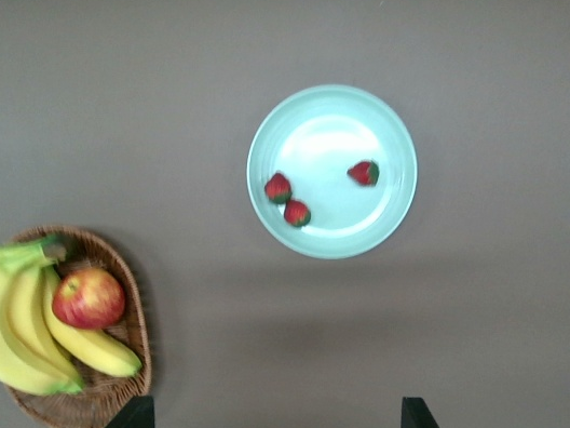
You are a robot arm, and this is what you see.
In reality, the plate located at (x=324, y=129) is 19.8cm wide.
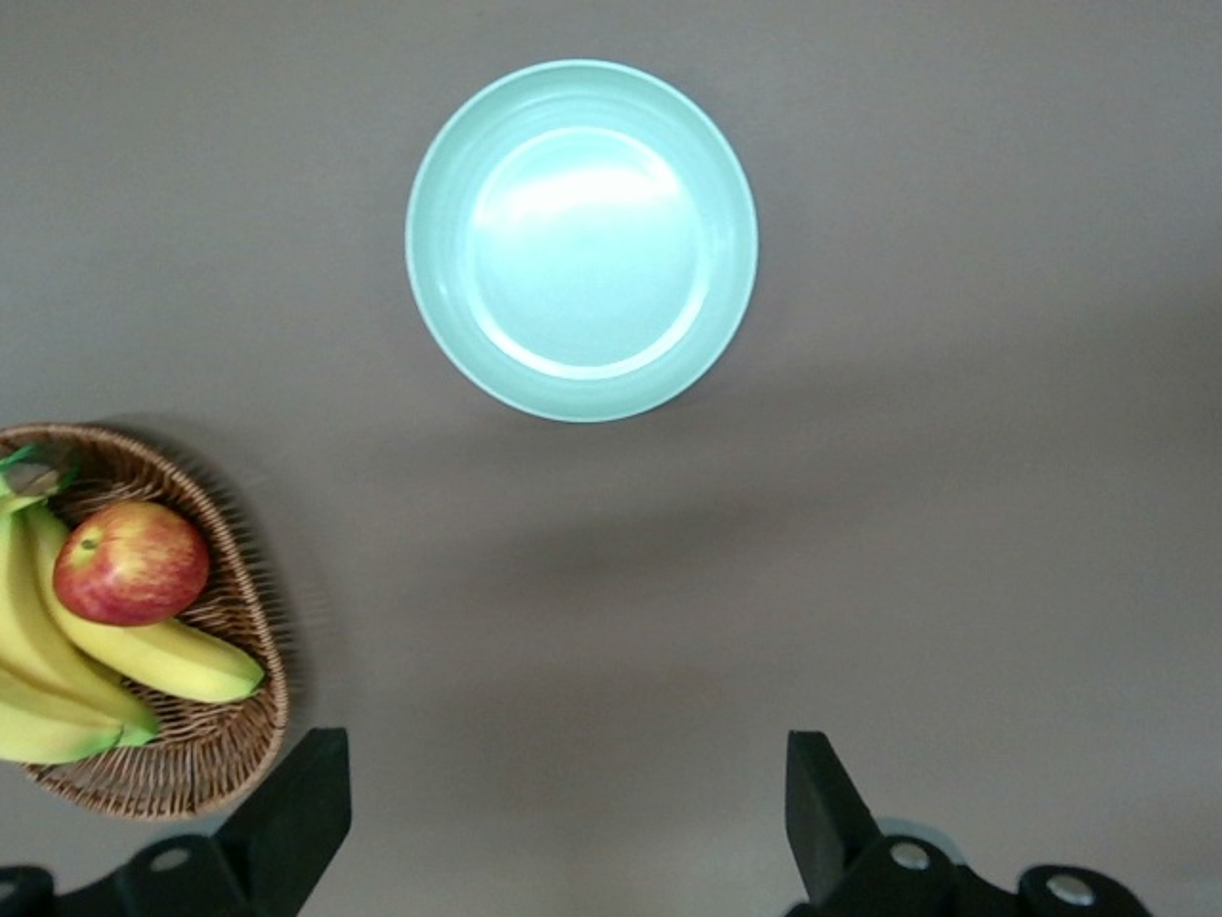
In reality, the pale mint-green plate located at (x=583, y=237) is 19.9cm wide.
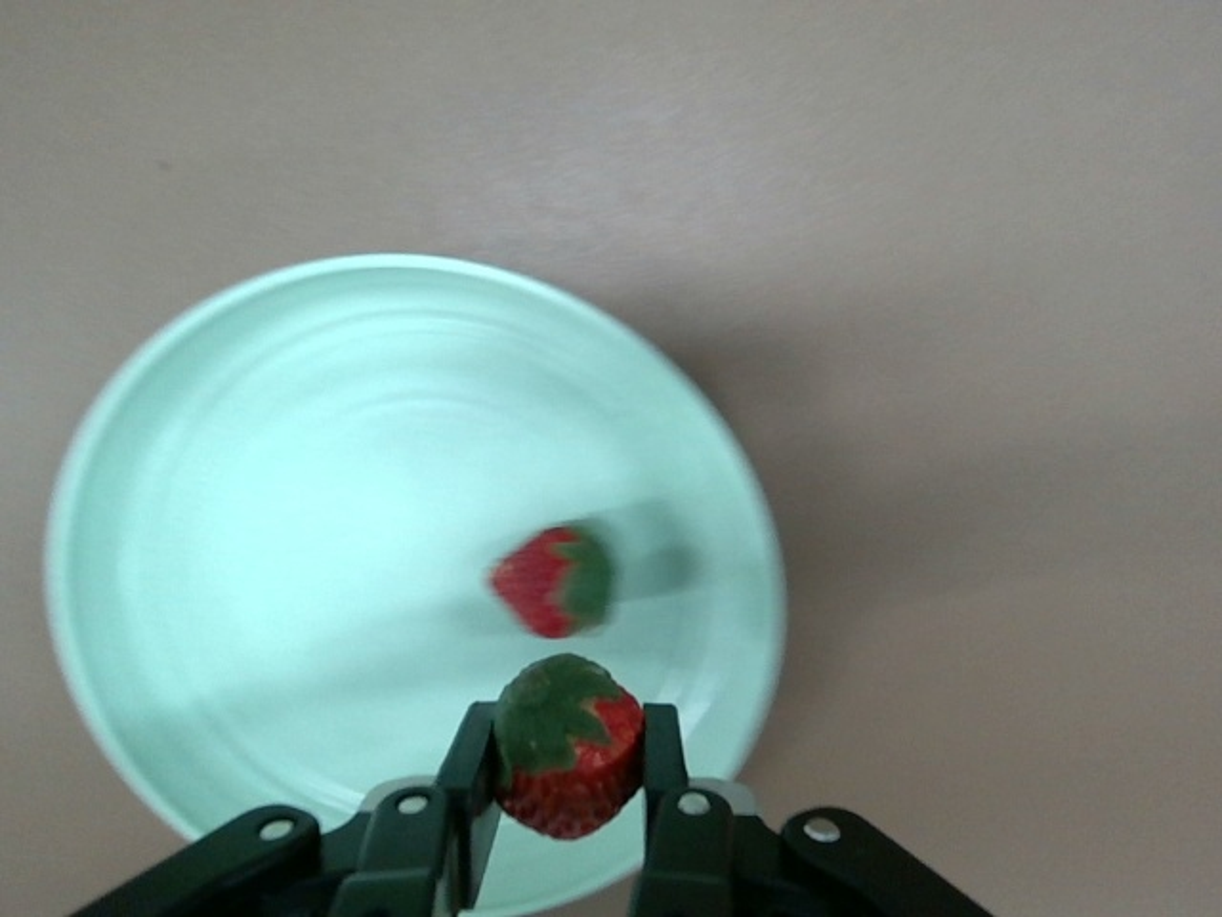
In reality, the strawberry located at (x=566, y=751) is 2.7cm wide.
